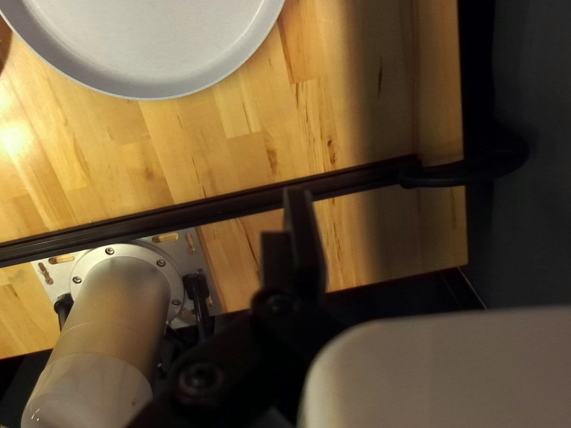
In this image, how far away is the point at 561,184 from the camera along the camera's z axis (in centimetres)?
51.1

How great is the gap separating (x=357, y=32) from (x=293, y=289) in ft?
1.274

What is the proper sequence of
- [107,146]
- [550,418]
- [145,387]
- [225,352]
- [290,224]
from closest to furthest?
[550,418] → [225,352] → [290,224] → [145,387] → [107,146]

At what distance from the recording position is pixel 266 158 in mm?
498

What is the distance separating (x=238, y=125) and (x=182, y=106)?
5.6 cm

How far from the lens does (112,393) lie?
371 mm

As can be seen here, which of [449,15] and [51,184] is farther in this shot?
[51,184]

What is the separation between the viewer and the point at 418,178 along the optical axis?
1.583ft

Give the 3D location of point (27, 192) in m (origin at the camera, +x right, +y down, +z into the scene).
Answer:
(-0.264, -0.022, 0.493)

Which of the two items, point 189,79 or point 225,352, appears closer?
point 225,352

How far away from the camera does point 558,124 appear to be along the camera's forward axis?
1.623ft

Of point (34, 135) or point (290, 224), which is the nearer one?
point (290, 224)

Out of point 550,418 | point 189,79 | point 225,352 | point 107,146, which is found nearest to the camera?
point 550,418

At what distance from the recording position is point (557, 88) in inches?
19.09

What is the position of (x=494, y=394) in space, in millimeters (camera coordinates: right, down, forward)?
(27, 24, 68)

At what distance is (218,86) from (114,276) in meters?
0.211

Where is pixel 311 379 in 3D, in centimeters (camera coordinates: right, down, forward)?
(0.4, 2.5, 7.5)

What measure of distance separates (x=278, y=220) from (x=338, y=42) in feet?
0.612

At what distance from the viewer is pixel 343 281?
583 mm

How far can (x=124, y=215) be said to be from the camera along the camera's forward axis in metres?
0.516

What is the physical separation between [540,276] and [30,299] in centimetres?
58.5

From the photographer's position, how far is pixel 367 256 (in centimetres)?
56.7

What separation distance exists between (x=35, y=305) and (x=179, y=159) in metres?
0.257
